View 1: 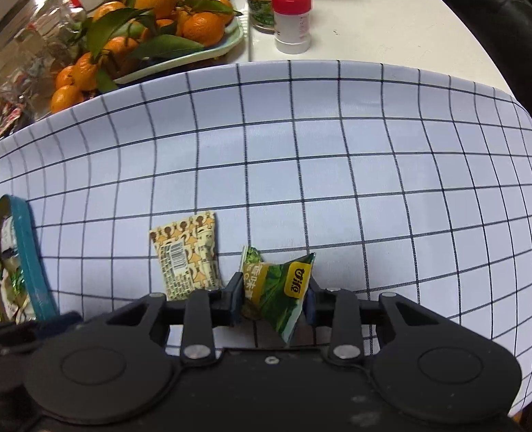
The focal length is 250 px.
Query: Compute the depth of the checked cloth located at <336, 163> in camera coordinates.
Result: 7.7 in
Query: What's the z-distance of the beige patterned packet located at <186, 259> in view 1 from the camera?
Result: 6.6 in
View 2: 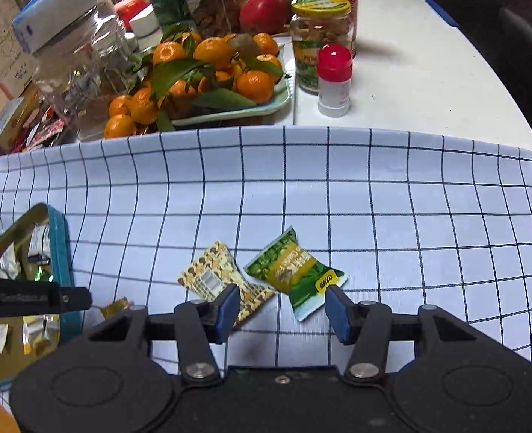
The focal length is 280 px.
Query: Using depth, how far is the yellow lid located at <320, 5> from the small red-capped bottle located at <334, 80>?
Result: 3.6 in
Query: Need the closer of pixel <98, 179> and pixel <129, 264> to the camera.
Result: pixel <129, 264>
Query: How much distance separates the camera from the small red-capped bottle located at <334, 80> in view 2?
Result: 10.6 in
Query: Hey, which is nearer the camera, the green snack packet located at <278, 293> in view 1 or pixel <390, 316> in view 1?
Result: pixel <390, 316> in view 1
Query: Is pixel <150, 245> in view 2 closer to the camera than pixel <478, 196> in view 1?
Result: nope
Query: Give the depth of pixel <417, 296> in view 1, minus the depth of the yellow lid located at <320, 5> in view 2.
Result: -3.0 in
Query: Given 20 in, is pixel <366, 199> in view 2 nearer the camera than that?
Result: yep
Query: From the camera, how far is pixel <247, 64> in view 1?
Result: 7.0 in
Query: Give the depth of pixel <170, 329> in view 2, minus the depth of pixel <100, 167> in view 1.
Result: -5.1 in
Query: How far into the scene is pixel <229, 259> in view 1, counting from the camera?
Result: 7.2 in
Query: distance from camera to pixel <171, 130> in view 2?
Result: 10.9 in
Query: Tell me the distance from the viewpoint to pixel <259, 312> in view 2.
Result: 8.8 in
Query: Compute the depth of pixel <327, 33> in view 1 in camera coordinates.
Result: 9.5 in
